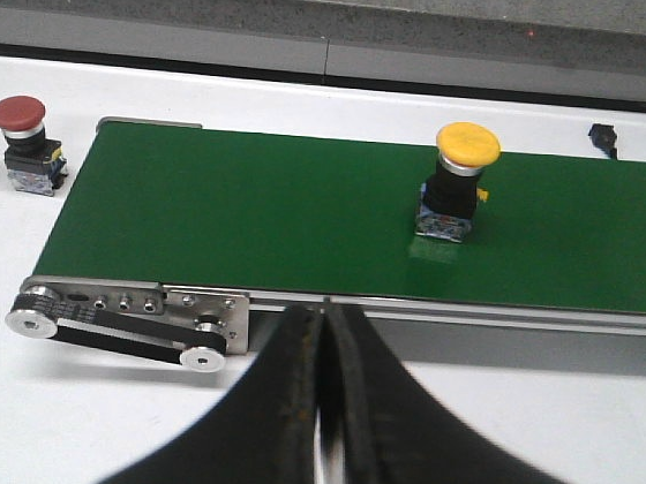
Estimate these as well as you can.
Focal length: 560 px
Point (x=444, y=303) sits 34.6 centimetres from the camera.
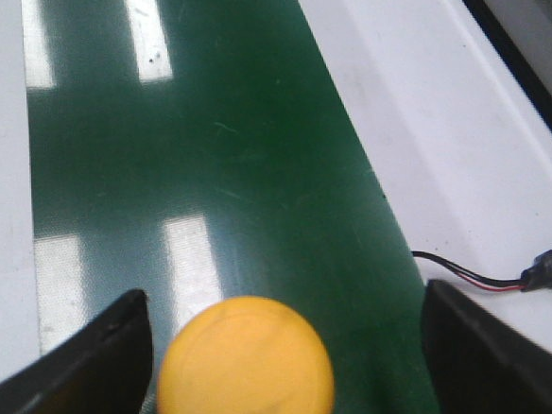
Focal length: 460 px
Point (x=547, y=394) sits 6.8 centimetres from the camera.
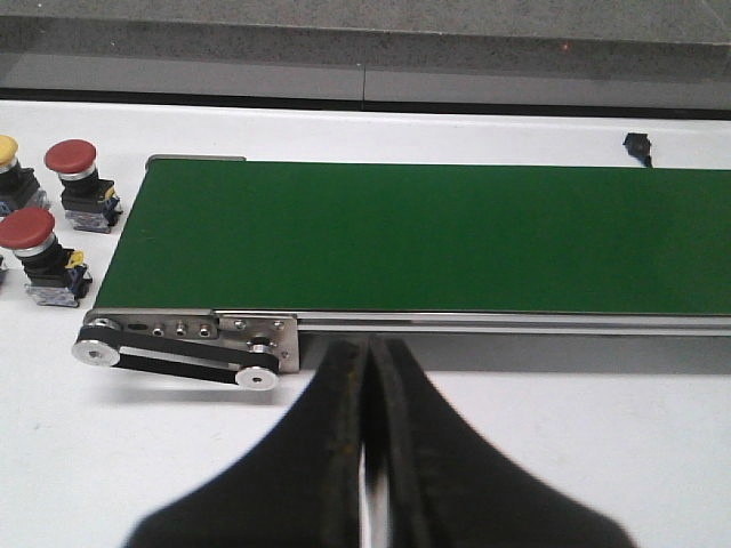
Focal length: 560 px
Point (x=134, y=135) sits 57.8 centimetres from the camera.
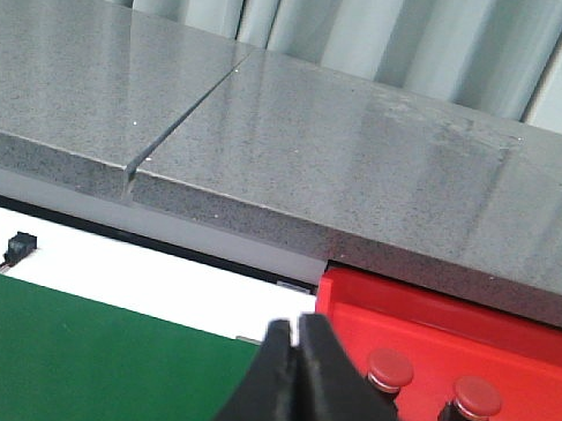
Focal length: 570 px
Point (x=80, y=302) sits 43.3 centimetres from the camera.
